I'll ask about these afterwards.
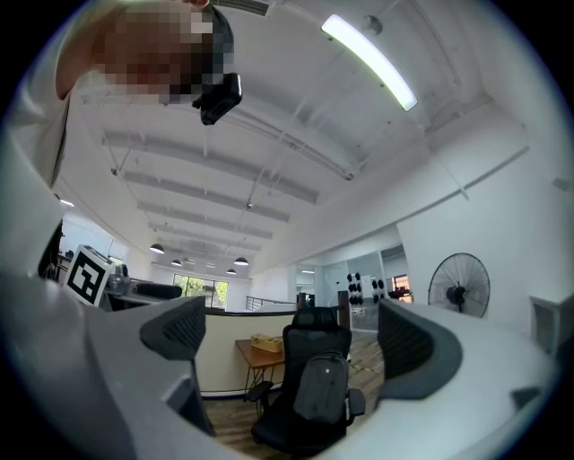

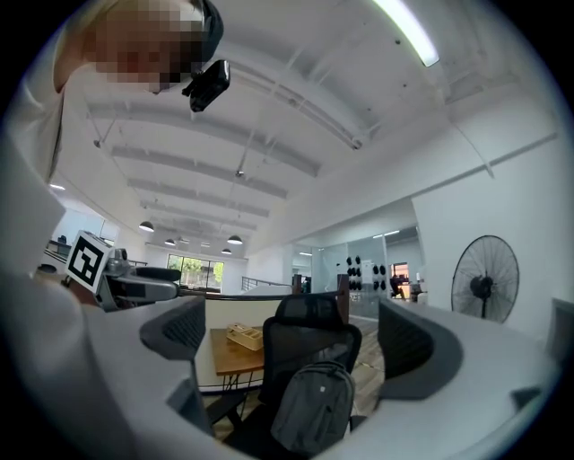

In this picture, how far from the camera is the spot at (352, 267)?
Its depth is about 3.91 meters.
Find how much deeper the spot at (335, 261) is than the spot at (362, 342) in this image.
My estimate is 2.70 meters.
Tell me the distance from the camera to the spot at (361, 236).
Looks like 3.80 meters.
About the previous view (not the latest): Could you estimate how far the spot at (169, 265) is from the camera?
About 5.72 meters.
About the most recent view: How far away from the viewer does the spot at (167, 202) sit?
That's 4.45 meters.
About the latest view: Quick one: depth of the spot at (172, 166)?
It's roughly 2.66 meters from the lens.
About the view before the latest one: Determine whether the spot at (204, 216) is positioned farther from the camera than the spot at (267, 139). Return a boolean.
True
